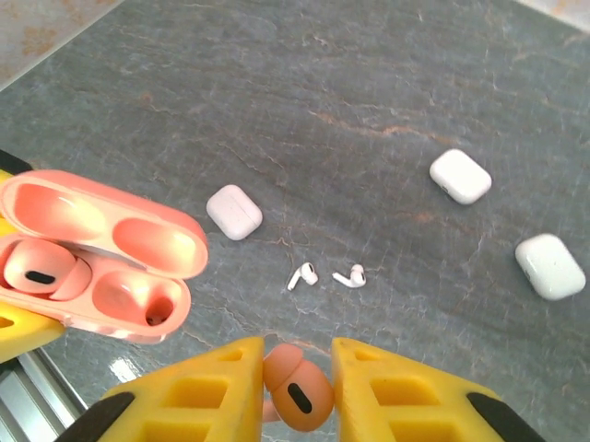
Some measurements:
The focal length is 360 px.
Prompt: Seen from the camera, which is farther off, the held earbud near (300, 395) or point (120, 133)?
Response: point (120, 133)

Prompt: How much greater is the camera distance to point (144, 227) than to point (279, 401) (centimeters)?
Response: 2.3

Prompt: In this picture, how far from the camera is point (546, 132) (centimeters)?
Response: 40.8

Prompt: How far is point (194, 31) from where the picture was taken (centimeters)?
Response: 51.1

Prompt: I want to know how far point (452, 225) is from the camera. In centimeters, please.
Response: 37.5

